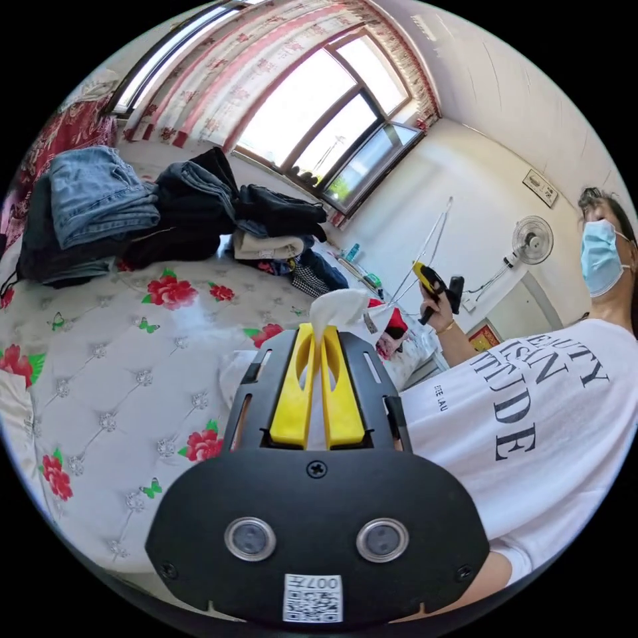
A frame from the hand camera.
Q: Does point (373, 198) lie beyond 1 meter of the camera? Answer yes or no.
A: yes
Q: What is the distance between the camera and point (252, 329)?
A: 60.3 centimeters
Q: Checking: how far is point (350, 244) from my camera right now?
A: 249.2 centimeters
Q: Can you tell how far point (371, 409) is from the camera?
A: 7.1 centimeters
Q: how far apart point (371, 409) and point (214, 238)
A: 82.8 centimeters
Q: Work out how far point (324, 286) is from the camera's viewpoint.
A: 102.3 centimeters
